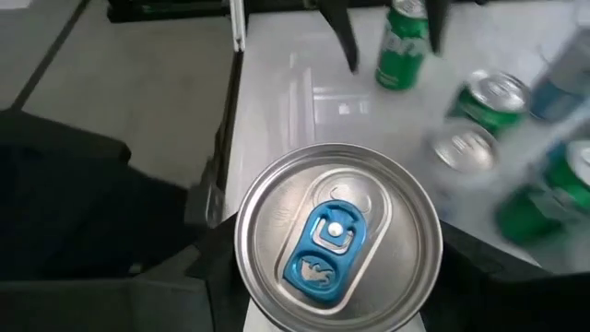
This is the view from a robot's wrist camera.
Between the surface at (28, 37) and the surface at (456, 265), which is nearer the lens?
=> The surface at (456, 265)
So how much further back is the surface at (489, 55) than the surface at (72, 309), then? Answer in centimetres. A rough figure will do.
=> Approx. 45 centimeters
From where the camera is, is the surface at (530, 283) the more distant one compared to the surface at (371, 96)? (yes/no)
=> No
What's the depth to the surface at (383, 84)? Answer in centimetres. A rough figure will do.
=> Approx. 45 centimeters
